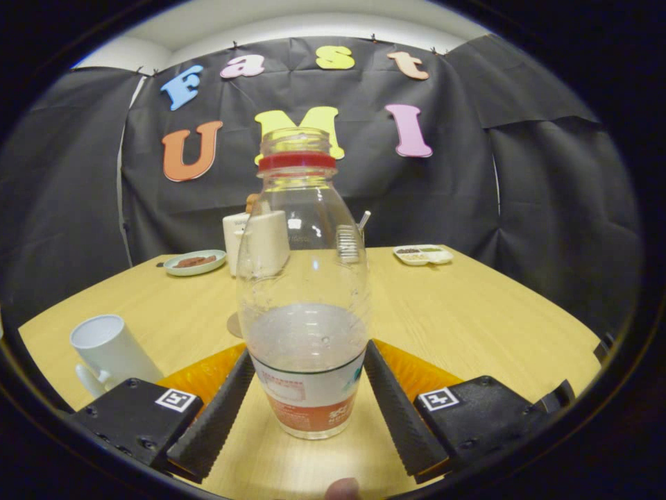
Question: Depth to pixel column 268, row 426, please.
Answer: That's 13.4 centimeters.

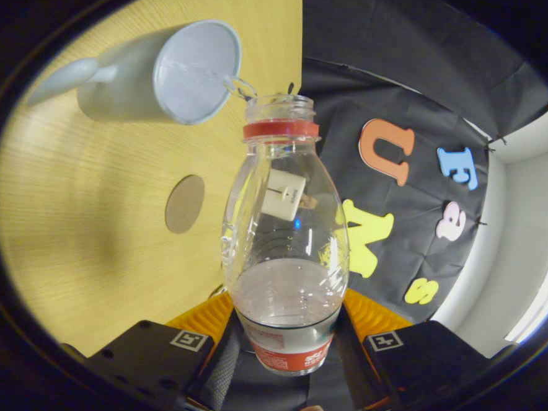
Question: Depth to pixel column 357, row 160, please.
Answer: That's 84.4 centimeters.

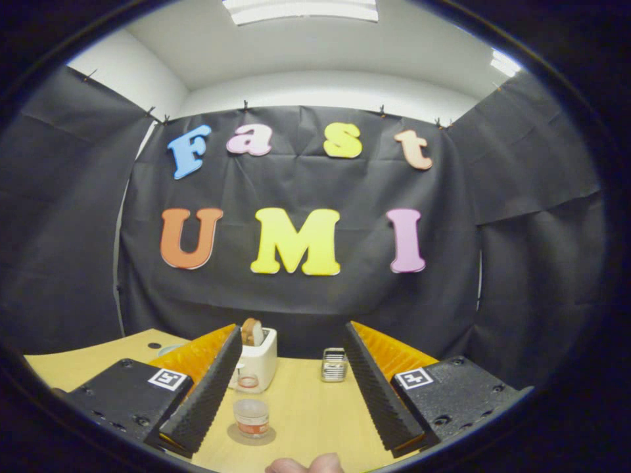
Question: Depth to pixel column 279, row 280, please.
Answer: That's 79.1 centimeters.

